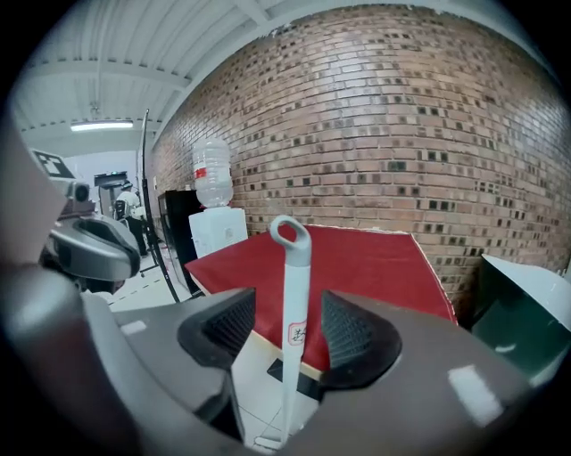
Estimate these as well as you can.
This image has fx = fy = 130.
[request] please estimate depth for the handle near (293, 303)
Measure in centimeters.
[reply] 10 centimeters
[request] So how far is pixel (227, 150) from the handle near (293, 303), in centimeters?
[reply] 93 centimeters
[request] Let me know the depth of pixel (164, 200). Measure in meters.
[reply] 0.90 meters
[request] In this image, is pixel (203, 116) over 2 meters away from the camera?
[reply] no
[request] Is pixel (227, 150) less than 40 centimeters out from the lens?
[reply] no
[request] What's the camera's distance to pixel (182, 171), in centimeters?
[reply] 141 centimeters
